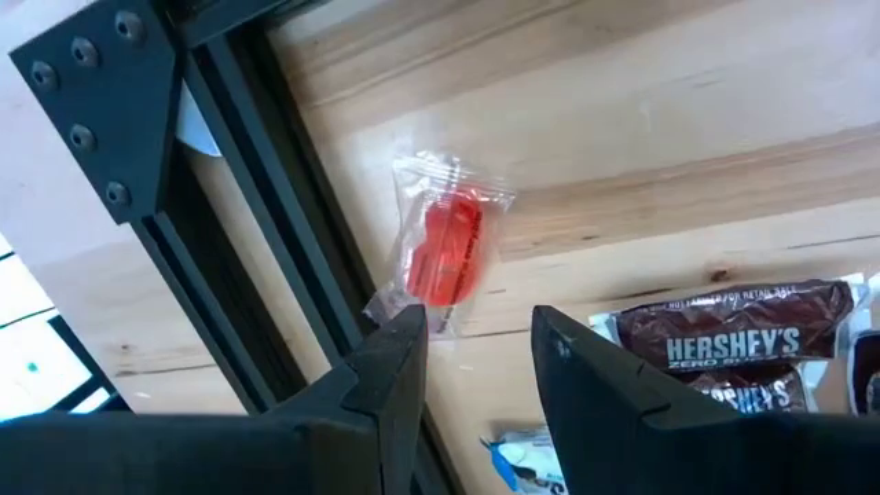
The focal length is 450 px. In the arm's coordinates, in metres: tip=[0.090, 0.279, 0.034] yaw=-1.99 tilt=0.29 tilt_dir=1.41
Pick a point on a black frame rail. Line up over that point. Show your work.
Black frame rail: pixel (267, 197)
Where the gripper would land: (513, 250)
Offset right in the picture ~ -0.078 m
Offset up in the picture ~ 0.019 m
Picture right, in the arm's axes = (cos(yaw), sin(yaw)) = (cos(-1.99), sin(-1.99)) = (-0.407, -0.913)
Picture up, in the arm's axes = (-sin(yaw), cos(yaw)) = (0.913, -0.407)
Move = offset right * picture right + offset up * picture up = -0.078 * (-0.407, -0.913) + 0.019 * (0.913, -0.407) = (0.049, 0.063) m
New position = tip + move = (0.090, 0.279) + (0.049, 0.063) = (0.139, 0.342) m
Distance to move = sqrt(0.049**2 + 0.063**2) = 0.080 m
Lined up already (within 0.02 m)? 0.080 >= 0.02, so no
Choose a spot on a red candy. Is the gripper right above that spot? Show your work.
Red candy: pixel (447, 248)
Where the gripper would land: (513, 250)
Offset right in the picture ~ -0.020 m
Offset up in the picture ~ 0.002 m
Picture right, in the arm's axes = (cos(yaw), sin(yaw)) = (cos(-1.99), sin(-1.99)) = (-0.407, -0.913)
Picture up, in the arm's axes = (-sin(yaw), cos(yaw)) = (0.913, -0.407)
Move = offset right * picture right + offset up * picture up = -0.020 * (-0.407, -0.913) + 0.002 * (0.913, -0.407) = (0.010, 0.017) m
New position = tip + move = (0.090, 0.279) + (0.010, 0.017) = (0.100, 0.296) m
Distance to move = sqrt(0.010**2 + 0.017**2) = 0.01972 m
Lined up (within 0.02 m)? 0.01972 < 0.02, so yes
